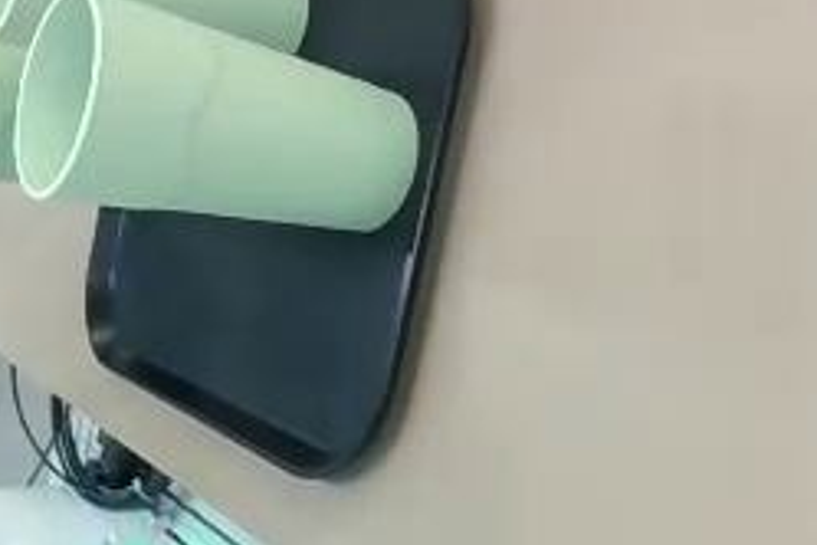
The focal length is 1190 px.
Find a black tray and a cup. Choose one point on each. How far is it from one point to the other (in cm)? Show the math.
Black tray: pixel (270, 329), depth ≈ 60.8 cm
Cup: pixel (146, 106), depth ≈ 43.3 cm
Gap across the image ≈ 8.6 cm
Depth gap = 60.8 - 43.3 = 17.5 cm
Total distance = √(gap across the image² + depth gap²) = √(8.6² + 17.5²) = 19.5 cm
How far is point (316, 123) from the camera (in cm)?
47.9
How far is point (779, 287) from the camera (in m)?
0.35
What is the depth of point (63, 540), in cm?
102.4
